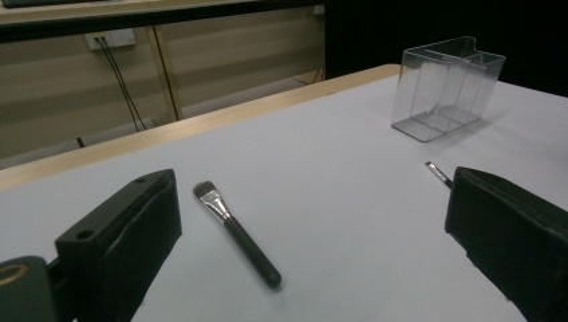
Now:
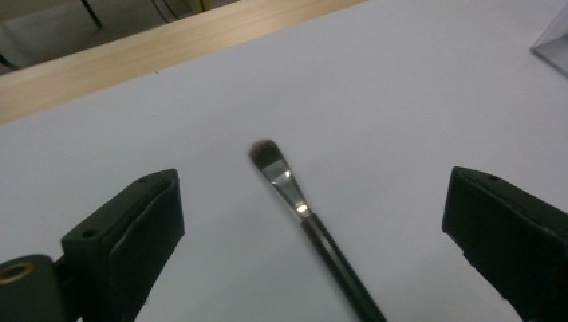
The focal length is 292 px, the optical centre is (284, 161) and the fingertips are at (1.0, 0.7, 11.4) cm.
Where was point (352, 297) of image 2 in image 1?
[256, 263]
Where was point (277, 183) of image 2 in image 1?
[210, 203]
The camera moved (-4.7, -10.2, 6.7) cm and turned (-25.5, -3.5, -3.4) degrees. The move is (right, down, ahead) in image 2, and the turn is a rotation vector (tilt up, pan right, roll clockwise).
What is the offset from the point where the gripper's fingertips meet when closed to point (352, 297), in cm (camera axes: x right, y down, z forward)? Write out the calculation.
In image 1: (256, 263)
Lens distortion: small
With the camera's turn undone = (256, 263) rotated by (25.5, 3.5, 3.4) degrees = (273, 128)
Shift in y = 128 − 297 = -169 px
Pixels from centre = 128 − 161 = -33 px
Depth = (focal length × move down − pixels from centre × move ahead) ÷ shift = (292 × (-10.2) − (-33) × 6.7) ÷ (-169) = (-2978.4 − (-221.1)) ÷ (-169) = -2757.3 ÷ (-169) = 16.3 cm
Right of the camera = (x − centre x) × depth ÷ focal length = (352 − 284) × 16.3 ÷ 292 = 3.8 cm
Down from the camera = (y − centre y) × depth ÷ focal length = (297 − 161) × 16.3 ÷ 292 = 7.6 cm
From the fingertips = (right, down, depth) − fingertips = (3.8, 7.6, 16.3) − (1.0, 0.7, 11.4) = (2.8, 6.9, 4.9) cm
If I closed now, would that point be between the fingertips? no
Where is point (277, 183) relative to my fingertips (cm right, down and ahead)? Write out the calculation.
In image 1: (210, 203)
Lens distortion: small
With the camera's turn undone = (210, 203) rotated by (25.5, 3.5, 3.4) degrees = (228, 66)
Shift in y = 66 − 183 = -117 px
Pixels from centre = 66 − 161 = -95 px
Depth = (focal length × move down − pixels from centre × move ahead) ÷ shift = (292 × (-10.2) − (-95) × 6.7) ÷ (-117) = (-2978.4 − (-636.5)) ÷ (-117) = -2341.9 ÷ (-117) = 20.0 cm
Right of the camera = (x − centre x) × depth ÷ focal length = (277 − 284) × 20.0 ÷ 292 = -0.5 cm
Down from the camera = (y − centre y) × depth ÷ focal length = (183 − 161) × 20.0 ÷ 292 = 1.5 cm
From the fingertips = (right, down, depth) − fingertips = (-0.5, 1.5, 20.0) − (1.0, 0.7, 11.4) = (-1.5, 0.8, 8.6) cm
If I closed now, would that point be between the fingertips? no
